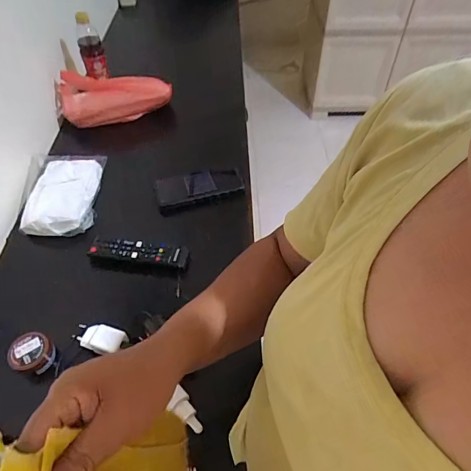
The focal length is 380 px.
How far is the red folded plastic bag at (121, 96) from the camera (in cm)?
92.1
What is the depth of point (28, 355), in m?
0.513
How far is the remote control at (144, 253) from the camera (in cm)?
63.7
